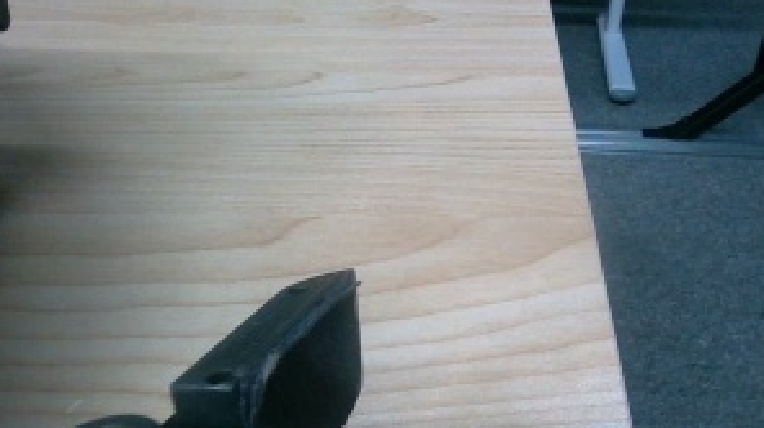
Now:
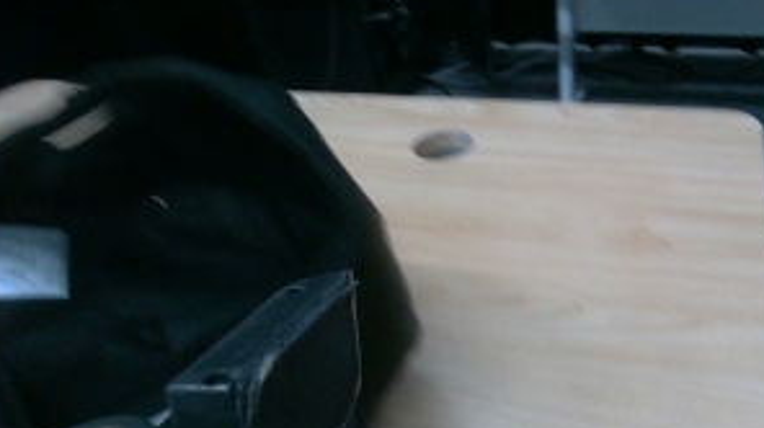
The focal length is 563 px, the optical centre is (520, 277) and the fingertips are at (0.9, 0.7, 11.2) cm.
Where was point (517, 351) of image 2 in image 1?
[235, 120]
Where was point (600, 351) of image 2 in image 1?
[346, 111]
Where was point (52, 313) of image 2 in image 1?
out of view
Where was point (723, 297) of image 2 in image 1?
[496, 56]
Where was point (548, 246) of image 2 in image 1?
[282, 27]
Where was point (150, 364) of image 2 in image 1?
out of view
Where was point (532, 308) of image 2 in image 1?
[256, 79]
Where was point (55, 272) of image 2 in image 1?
out of view
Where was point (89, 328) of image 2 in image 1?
out of view
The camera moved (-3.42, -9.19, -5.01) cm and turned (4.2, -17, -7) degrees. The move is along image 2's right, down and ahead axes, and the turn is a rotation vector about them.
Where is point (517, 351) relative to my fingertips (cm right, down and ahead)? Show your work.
In image 1: (235, 120)
Lens distortion: small
Without the rotation = (235, 120) rotated by (-4.2, 17, 7) degrees = (441, 155)
Shift in y = 155 - 351 = -196 px
Pixels from centre = 155 - 277 = -122 px
Depth = (focal length × move down - pixels from centre × move ahead) / shift = (563 × (-9.19) - (-122) × (-5.01)) / (-196) = (-5173.97 - 611.22) / (-196) = -5785.19 / (-196) = 29.5 cm
Right of the camera = (x - centre x) × depth / focal length = (517 - 520) × 29.5 / 563 = -0.2 cm
Down from the camera = (y - centre y) × depth / focal length = (351 - 277) × 29.5 / 563 = 3.9 cm
From the fingertips = (right, down, depth) - fingertips = (-0.2, 3.9, 29.5) - (0.9, 0.7, 11.2) = (-1.1, 3.2, 18.3) cm
Is that point where the fingertips would close? no
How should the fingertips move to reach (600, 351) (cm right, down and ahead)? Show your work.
In image 1: (346, 111)
Lens distortion: small
Without the rotation = (346, 111) rotated by (-4.2, 17, 7) degrees = (537, 152)
Shift in y = 152 - 351 = -199 px
Pixels from centre = 152 - 277 = -125 px
Depth = (focal length × move down - pixels from centre × move ahead) / shift = (563 × (-9.19) - (-125) × (-5.01)) / (-199) = (-5173.97 - 626.25) / (-199) = -5800.22 / (-199) = 29.1 cm
Right of the camera = (x - centre x) × depth / focal length = (600 - 520) × 29.1 / 563 = 4.1 cm
Down from the camera = (y - centre y) × depth / focal length = (351 - 277) × 29.1 / 563 = 3.8 cm
From the fingertips = (right, down, depth) - fingertips = (4.1, 3.8, 29.1) - (0.9, 0.7, 11.2) = (3.2, 3.1, 17.9) cm
Is that point where the fingertips would close? no
